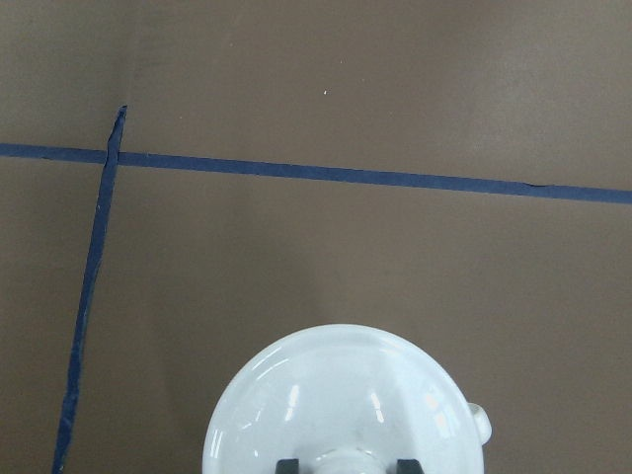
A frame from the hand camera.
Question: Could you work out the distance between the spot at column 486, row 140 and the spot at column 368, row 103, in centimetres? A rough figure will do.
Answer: ~9 centimetres

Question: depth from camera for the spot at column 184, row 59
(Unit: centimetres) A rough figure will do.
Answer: ~34 centimetres

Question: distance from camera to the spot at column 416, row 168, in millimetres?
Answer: ~325 millimetres

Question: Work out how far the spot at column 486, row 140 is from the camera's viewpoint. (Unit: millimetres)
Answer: ~328 millimetres

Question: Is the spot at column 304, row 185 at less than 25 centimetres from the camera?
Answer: no

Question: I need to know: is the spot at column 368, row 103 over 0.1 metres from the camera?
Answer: yes

